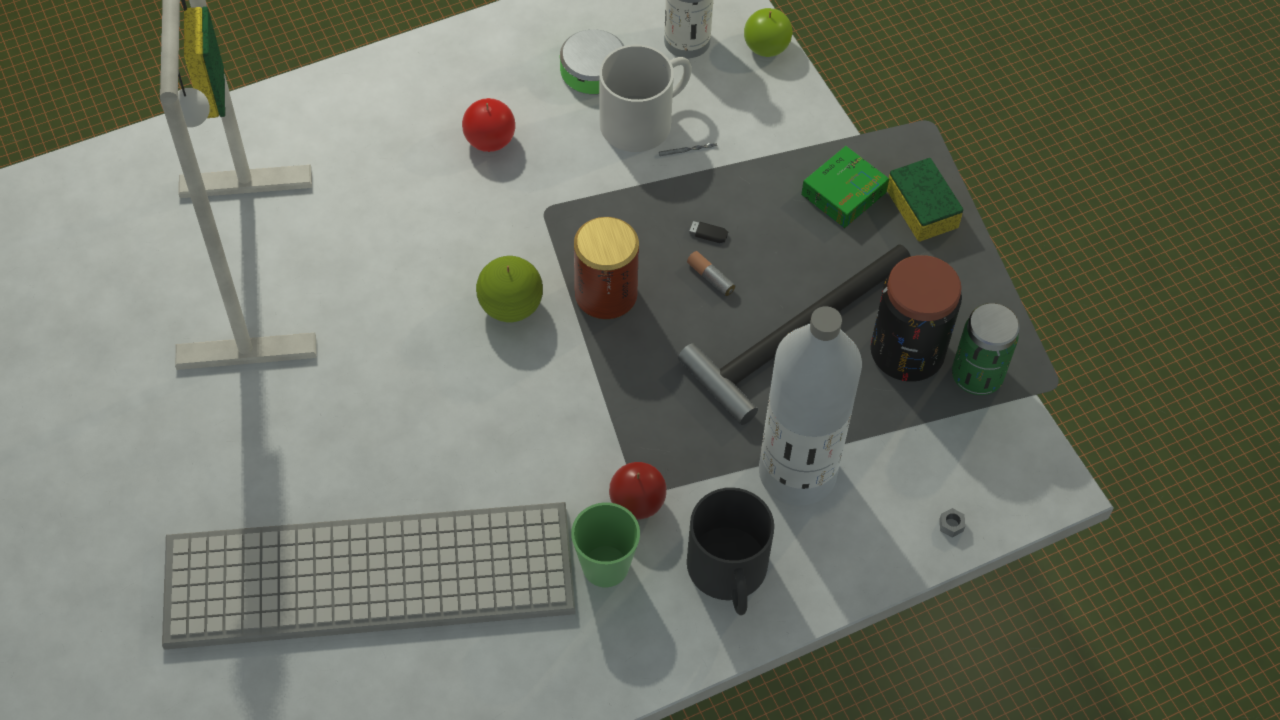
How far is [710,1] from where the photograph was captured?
2.33 m

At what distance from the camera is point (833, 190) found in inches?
88.99

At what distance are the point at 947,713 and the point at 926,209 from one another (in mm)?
958

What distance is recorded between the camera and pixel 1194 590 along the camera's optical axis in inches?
116.98

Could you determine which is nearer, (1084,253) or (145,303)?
(145,303)

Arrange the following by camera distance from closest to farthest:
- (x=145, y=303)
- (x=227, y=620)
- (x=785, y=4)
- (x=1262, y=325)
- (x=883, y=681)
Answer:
1. (x=227, y=620)
2. (x=145, y=303)
3. (x=883, y=681)
4. (x=1262, y=325)
5. (x=785, y=4)

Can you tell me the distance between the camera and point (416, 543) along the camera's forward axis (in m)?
2.02

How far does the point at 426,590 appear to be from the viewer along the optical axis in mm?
1988

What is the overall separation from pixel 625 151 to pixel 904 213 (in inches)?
13.91

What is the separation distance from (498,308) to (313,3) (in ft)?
5.40

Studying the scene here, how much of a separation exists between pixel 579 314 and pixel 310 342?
313mm

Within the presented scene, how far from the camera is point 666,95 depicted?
7.414 ft

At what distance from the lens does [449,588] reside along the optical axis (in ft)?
6.53

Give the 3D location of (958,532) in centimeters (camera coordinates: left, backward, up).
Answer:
(-34.9, -204.7, -18.9)

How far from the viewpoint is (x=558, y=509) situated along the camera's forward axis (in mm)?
2044

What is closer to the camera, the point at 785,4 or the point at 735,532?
the point at 735,532

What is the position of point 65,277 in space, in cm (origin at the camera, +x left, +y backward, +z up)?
(68.0, -221.0, 9.8)

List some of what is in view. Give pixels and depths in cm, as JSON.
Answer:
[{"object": "bottle", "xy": [809, 410], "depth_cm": 189.1}]
